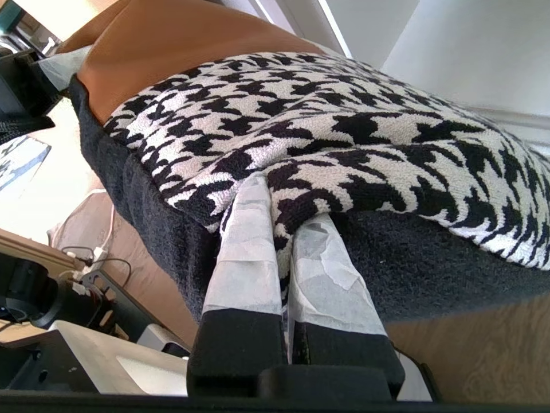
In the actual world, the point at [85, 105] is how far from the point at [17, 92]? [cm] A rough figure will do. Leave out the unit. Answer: 8
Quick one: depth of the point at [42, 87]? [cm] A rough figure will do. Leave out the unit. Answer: 28
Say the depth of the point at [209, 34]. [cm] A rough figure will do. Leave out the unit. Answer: 27
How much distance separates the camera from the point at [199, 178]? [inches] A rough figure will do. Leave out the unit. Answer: 6
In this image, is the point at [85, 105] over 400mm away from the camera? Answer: Nope
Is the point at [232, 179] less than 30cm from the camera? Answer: Yep
